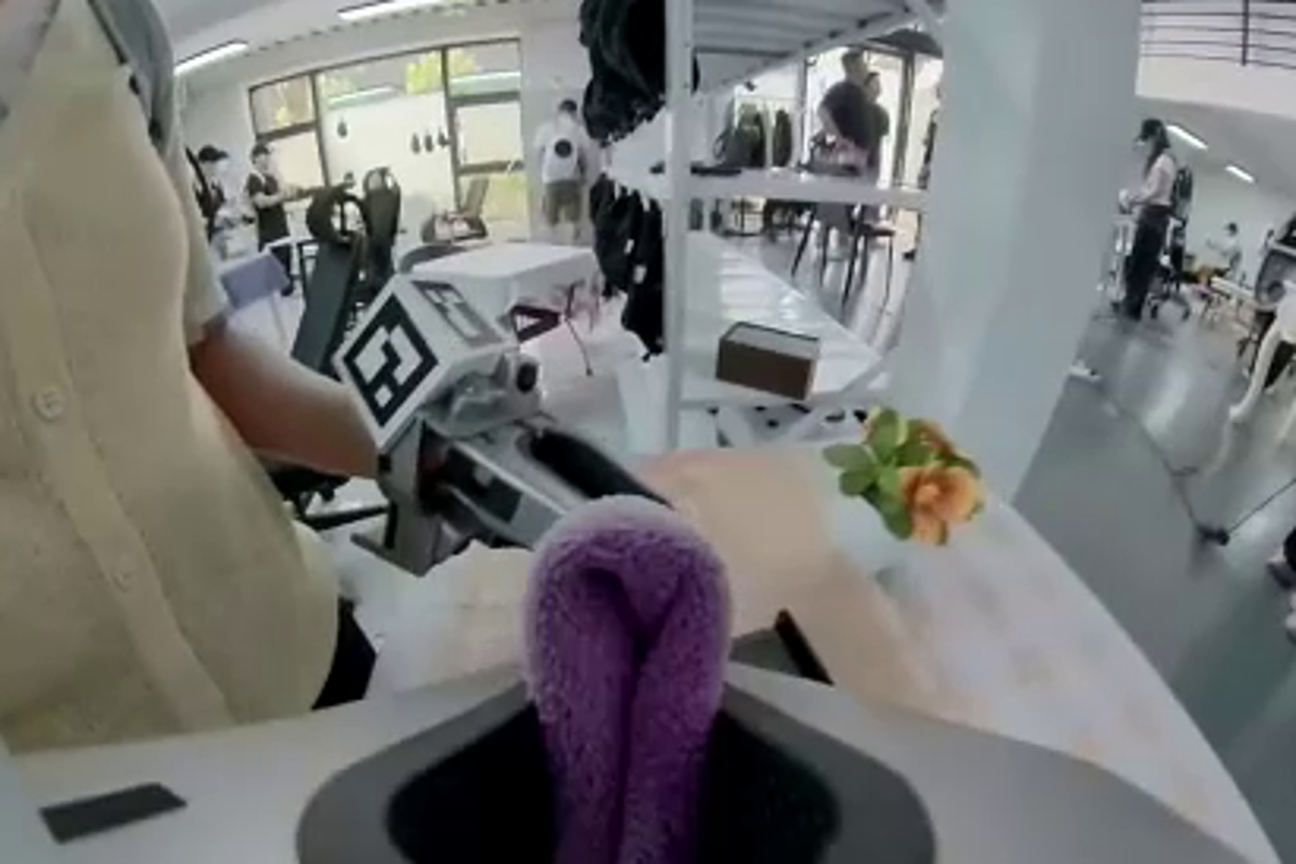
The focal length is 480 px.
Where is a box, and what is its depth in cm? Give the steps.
Pixel: (764, 361)
Edge pixels: (721, 348), (816, 372)
Span in the image = sqrt((816 - 721)^2 + (372 - 348)^2) = 98 px
Actual span ≈ 20.5 cm
Distance from the camera = focal length * actual span / span in the image = 480 * 20.5 / 98 = 100.4 cm
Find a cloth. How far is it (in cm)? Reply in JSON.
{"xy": [632, 607], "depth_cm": 8.0}
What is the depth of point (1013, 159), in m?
0.52
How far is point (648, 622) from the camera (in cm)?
8.1
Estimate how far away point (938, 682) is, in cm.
28.0
